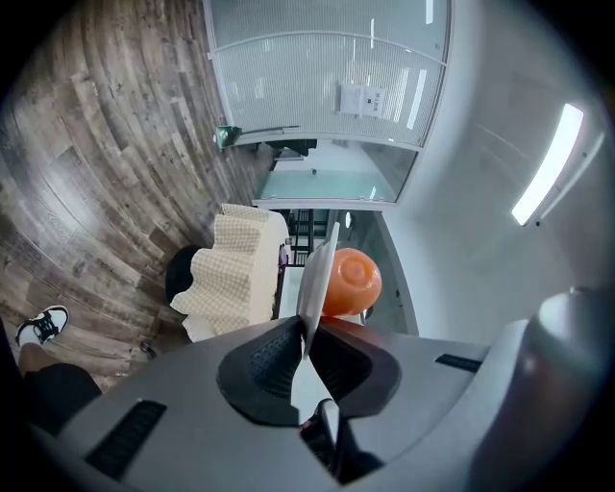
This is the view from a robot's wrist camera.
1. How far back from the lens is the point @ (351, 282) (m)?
Approximately 0.10m.
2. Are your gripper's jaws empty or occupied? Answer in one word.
Occupied
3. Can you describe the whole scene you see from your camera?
The view is a wide, fisheye picture turned on its side, showing a room with a wood-plank floor, glass partitions and a pale ceiling with a bright strip light. A gripper holds a thin white item next to a round orange object, with a table covered by a checked cloth beyond. Part of a person's leg and a black-and-white shoe show at the edge.
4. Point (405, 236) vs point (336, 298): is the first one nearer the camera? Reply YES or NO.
NO
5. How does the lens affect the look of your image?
Strong fisheye distortion with dark corners
